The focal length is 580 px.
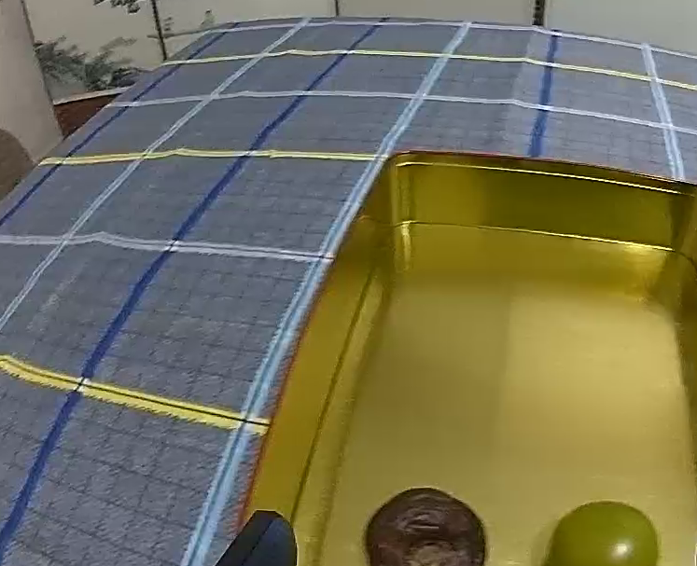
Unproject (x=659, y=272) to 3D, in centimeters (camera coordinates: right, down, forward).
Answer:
(16.4, -0.9, 27.4)

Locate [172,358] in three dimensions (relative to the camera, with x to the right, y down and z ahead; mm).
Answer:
(-90, 35, 278)

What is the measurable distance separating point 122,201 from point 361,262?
0.227 m

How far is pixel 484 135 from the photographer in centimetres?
40.1

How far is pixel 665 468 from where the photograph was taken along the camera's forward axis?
0.192 meters

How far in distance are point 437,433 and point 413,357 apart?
0.136 feet

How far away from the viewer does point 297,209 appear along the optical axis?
0.356m

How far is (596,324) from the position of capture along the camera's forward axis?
0.253 metres

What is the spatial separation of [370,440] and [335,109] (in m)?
0.313

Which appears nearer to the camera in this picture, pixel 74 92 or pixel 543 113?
pixel 543 113

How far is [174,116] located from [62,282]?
8.77 inches

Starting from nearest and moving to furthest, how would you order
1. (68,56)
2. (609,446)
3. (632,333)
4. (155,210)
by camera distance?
(609,446) < (632,333) < (155,210) < (68,56)

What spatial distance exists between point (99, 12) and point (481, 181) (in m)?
1.467

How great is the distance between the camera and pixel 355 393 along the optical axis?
0.244m

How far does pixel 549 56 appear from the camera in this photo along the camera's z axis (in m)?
0.524

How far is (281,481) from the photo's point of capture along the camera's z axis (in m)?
0.187

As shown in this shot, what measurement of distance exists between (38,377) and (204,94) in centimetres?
33.9

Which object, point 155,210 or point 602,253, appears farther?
point 155,210

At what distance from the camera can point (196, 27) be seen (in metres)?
1.301

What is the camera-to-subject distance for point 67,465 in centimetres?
23.9

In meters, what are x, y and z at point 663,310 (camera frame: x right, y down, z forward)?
(0.156, 0.011, 0.254)

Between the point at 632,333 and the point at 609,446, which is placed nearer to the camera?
the point at 609,446

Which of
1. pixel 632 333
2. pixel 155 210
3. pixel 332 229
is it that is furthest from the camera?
pixel 155 210
